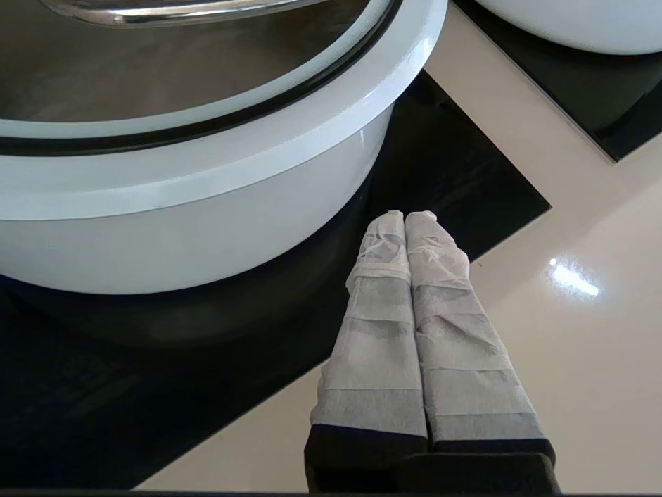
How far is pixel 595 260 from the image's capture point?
31.6 centimetres

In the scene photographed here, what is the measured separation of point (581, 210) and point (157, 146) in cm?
30.2

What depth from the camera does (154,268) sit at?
237 millimetres

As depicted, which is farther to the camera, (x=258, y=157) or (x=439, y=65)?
(x=439, y=65)

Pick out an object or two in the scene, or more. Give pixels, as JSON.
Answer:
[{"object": "lid", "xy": [90, 74]}]

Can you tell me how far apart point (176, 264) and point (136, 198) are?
0.081 meters

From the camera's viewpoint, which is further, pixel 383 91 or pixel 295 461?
pixel 295 461

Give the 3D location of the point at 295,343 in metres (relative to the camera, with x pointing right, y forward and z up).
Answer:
(-0.020, 0.273, -0.056)

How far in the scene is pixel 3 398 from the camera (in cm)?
24.8

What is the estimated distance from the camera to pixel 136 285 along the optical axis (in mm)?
253

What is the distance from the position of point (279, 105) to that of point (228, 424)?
0.169 meters

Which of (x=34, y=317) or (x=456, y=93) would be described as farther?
(x=456, y=93)

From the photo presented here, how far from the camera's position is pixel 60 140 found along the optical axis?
0.165 m

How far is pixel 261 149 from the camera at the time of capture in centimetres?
17.2

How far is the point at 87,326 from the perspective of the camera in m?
0.268

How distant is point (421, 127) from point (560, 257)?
14.4 centimetres

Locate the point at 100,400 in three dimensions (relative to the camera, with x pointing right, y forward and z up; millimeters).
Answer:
(-122, 252, -81)

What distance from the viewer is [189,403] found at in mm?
254
